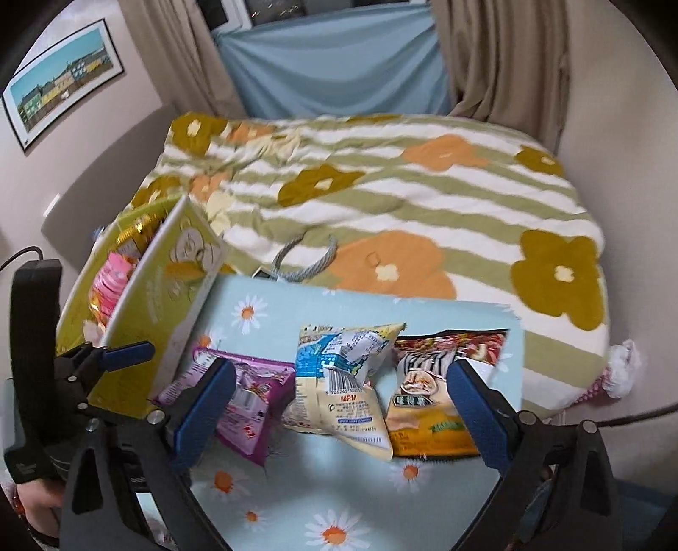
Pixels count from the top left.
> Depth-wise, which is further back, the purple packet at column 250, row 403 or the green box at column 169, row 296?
green box
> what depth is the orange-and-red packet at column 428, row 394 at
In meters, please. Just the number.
0.169
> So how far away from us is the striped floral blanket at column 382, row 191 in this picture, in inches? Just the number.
26.0
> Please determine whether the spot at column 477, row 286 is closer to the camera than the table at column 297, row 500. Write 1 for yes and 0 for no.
0
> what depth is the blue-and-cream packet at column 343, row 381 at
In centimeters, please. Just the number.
18.4
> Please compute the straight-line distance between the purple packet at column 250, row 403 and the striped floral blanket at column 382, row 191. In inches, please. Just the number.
24.3
